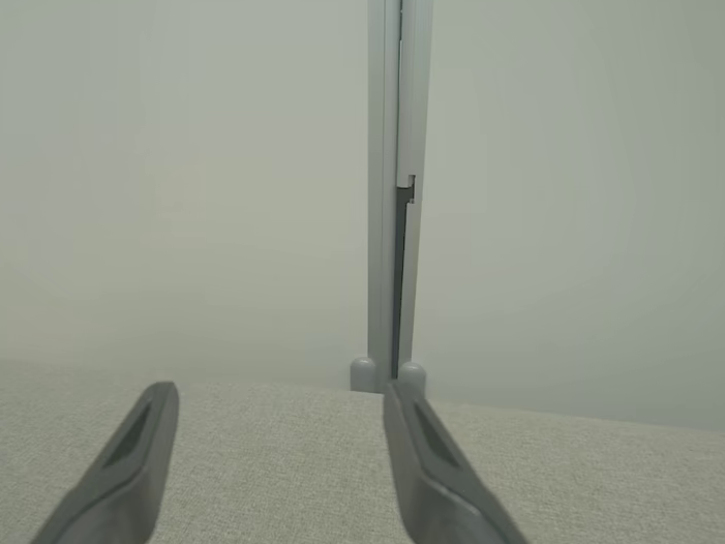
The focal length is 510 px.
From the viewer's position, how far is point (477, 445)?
0.375m

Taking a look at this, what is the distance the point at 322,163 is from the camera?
700mm

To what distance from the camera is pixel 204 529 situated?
27.1 cm

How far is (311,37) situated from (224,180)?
211 millimetres

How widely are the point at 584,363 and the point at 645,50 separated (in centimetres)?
36.2

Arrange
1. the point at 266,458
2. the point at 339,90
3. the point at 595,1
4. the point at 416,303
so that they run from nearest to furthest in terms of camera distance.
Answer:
the point at 266,458, the point at 595,1, the point at 339,90, the point at 416,303

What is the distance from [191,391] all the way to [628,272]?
1.740ft

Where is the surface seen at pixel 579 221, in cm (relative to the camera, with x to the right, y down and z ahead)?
(24.9, -5.5, 66.4)

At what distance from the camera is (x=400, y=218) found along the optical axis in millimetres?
721

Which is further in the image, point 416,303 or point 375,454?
point 416,303

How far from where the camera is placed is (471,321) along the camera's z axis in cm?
72.9

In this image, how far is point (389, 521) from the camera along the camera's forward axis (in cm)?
28.6

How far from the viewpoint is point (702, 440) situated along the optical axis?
413 mm

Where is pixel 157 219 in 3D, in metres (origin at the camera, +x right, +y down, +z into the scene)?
(-0.314, -0.083, 0.765)

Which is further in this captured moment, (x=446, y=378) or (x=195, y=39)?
(x=446, y=378)

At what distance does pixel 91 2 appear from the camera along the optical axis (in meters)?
0.682

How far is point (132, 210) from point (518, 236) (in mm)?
552

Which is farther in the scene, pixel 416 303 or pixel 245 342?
pixel 245 342

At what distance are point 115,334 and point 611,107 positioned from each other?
0.788 m

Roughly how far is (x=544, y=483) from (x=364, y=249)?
0.444 m

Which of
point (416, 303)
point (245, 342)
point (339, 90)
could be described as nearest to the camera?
point (339, 90)

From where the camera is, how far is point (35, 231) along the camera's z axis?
81.1cm

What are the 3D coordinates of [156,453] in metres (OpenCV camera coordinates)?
(-0.035, 0.030, 0.079)
